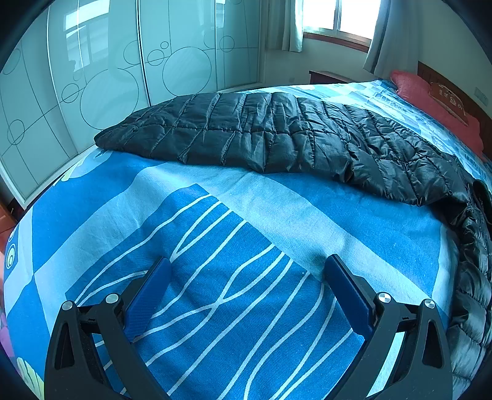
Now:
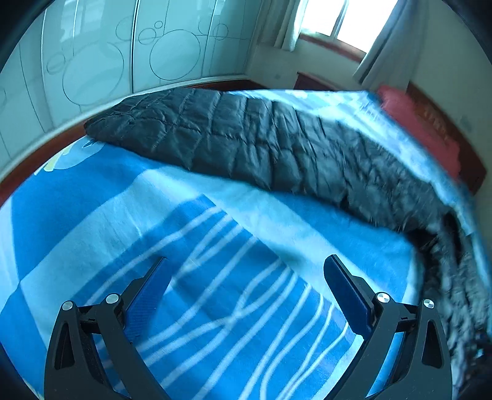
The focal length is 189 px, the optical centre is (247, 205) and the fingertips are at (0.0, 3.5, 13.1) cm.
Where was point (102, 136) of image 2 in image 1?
[109, 145]
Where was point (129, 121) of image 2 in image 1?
[132, 129]
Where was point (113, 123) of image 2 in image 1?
[119, 133]
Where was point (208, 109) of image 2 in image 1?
[207, 109]
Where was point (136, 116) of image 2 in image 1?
[140, 124]
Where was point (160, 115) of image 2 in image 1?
[160, 120]
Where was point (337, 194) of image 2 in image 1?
[339, 167]
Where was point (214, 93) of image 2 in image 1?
[214, 95]
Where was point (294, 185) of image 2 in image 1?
[289, 163]
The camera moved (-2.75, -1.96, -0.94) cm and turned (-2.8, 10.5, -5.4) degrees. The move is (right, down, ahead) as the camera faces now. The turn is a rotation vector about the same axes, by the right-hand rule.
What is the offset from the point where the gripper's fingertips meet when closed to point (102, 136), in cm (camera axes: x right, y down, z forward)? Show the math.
In image 1: (109, 145)
Lens distortion: significant, but it mostly cancels in the depth
Without the rotation = (109, 145) rotated by (2.8, -10.5, 5.4) degrees = (52, 106)
Disparity in x = 52 − 102 = -50 px
Pixels from centre = 52 − 247 = -195 px
Depth = (focal length × move right − pixels from centre × move ahead) ÷ disparity = (189 × (-2.75) − (-195) × (-0.94)) ÷ (-50) = (-519.75 − 183.3) ÷ (-50) = -703.05 ÷ (-50) = 14.1 cm
Right of the camera ≈ -14.9 cm
Down from the camera ≈ -7.0 cm
Offset = (right, down, depth) − fingertips = (-14.9, -7.0, 14.1) − (0.0, 3.5, 13.1) = (-14.9, -10.5, 1.0) cm
Would the fingertips close on that exact spot? no
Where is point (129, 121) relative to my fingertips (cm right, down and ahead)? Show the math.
In image 1: (132, 129)
Lens distortion: significant, but it mostly cancels in the depth
Without the rotation = (132, 129) rotated by (2.8, -10.5, 5.4) degrees = (84, 92)
Disparity in x = 84 − 129 = -45 px
Pixels from centre = 84 − 247 = -163 px
Depth = (focal length × move right − pixels from centre × move ahead) ÷ disparity = (189 × (-2.75) − (-163) × (-0.94)) ÷ (-45) = (-519.75 − 153.22) ÷ (-45) = -672.97 ÷ (-45) = 15.0 cm
Right of the camera ≈ -12.0 cm
Down from the camera ≈ -8.5 cm
Offset = (right, down, depth) − fingertips = (-12.0, -8.5, 15.0) − (0.0, 3.5, 13.1) = (-12.0, -12.0, 1.9) cm
Would the fingertips close on that exact spot? no
